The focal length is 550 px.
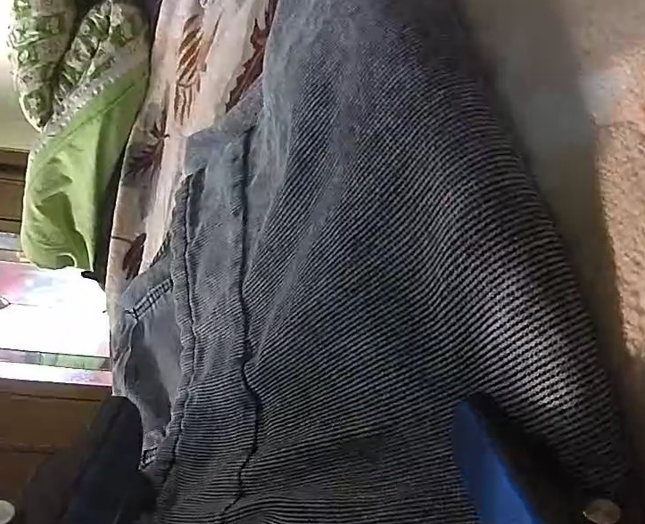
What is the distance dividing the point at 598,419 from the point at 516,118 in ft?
0.22

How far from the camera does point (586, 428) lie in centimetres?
8.5

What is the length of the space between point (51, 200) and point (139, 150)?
173 millimetres

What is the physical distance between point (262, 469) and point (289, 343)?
1.78 inches

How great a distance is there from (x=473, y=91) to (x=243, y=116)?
0.15 meters

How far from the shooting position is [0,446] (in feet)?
3.05

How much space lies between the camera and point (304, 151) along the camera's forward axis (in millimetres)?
159

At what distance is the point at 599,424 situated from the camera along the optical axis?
3.30 inches

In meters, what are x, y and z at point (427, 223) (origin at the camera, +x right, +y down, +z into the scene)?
(0.023, -0.008, 0.117)

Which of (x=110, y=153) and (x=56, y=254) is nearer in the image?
(x=110, y=153)

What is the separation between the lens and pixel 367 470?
5.30 inches

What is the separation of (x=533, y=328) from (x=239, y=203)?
6.37 inches

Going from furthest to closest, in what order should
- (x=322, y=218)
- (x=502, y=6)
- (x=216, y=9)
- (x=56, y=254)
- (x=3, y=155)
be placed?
(x=3, y=155) > (x=56, y=254) > (x=216, y=9) > (x=322, y=218) > (x=502, y=6)

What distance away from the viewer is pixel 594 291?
0.09 meters

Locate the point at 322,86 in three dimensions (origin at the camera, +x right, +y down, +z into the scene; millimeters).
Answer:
(0, -50, 150)

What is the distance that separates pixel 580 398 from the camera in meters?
0.09

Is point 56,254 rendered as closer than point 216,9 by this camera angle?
No

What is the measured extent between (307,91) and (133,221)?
23.10 inches

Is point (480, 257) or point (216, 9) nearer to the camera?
point (480, 257)

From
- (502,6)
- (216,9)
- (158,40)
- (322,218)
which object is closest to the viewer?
(502,6)

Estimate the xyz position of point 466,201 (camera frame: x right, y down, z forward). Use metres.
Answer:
(0.029, -0.012, 0.108)

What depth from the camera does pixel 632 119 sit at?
8.6 cm

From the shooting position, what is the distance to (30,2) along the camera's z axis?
0.60 meters
